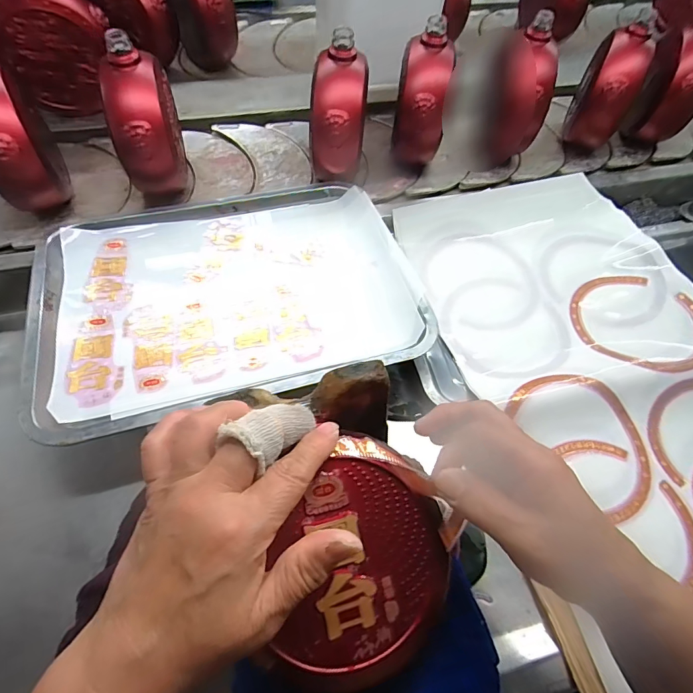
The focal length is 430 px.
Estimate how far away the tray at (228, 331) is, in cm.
41.4
